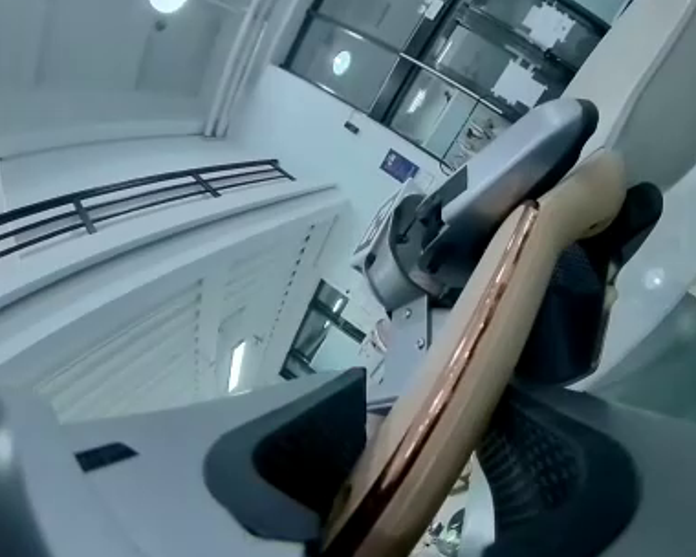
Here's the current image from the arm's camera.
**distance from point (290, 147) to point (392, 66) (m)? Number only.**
1.68

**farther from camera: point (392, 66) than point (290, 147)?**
No

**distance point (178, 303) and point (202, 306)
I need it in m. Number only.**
0.30

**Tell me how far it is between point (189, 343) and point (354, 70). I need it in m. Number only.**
3.55

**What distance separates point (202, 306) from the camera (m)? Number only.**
2.53

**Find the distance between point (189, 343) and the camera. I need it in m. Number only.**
2.67

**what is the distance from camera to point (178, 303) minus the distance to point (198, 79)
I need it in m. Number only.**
-1.09

